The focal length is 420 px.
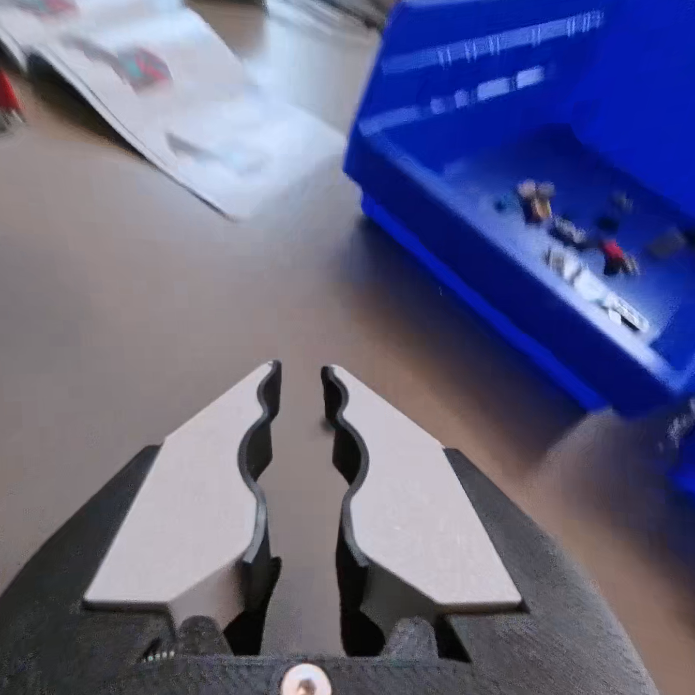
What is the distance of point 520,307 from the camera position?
0.715 feet

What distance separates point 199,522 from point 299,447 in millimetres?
114

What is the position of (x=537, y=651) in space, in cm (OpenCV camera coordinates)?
(2.7, 4.4, 5.6)

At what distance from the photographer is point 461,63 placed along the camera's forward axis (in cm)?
26.9

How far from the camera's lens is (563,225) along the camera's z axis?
325 mm

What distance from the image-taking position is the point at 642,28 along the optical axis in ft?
1.249

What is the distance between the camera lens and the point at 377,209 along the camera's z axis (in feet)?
0.901

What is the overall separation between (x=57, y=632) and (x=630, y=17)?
505 mm

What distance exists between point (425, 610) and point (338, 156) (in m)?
0.316

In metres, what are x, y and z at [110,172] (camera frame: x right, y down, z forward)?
(-0.145, -0.102, 0.255)

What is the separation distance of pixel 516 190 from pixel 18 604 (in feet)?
1.229

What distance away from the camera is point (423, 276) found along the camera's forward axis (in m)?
0.271

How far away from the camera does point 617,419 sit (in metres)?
0.242

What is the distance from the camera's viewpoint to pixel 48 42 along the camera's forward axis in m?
0.275

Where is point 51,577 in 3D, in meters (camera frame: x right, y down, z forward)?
(-0.047, 0.037, 0.057)

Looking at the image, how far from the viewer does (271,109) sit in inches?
13.16

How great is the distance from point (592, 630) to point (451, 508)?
0.027m
